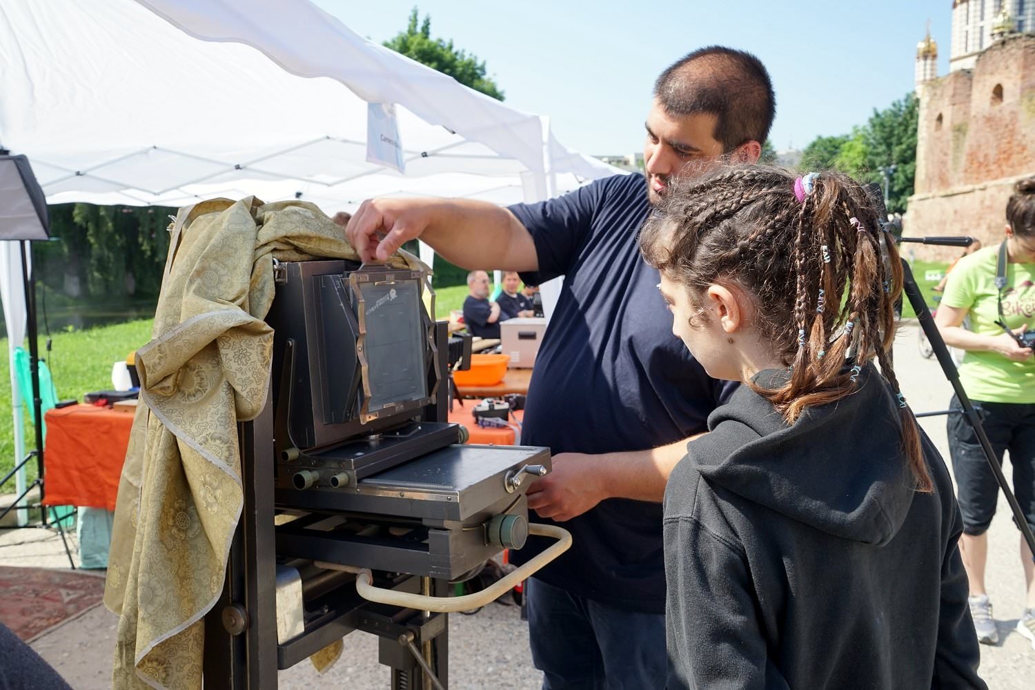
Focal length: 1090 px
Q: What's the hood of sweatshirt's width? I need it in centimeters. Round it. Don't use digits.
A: Twenty-five centimetres
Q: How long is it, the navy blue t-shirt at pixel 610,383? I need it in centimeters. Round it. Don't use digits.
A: Seventy centimetres
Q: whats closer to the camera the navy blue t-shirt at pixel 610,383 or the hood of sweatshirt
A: The hood of sweatshirt
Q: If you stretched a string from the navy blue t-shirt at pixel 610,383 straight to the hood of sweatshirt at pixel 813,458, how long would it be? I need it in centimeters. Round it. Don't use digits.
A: Fifty-six centimetres
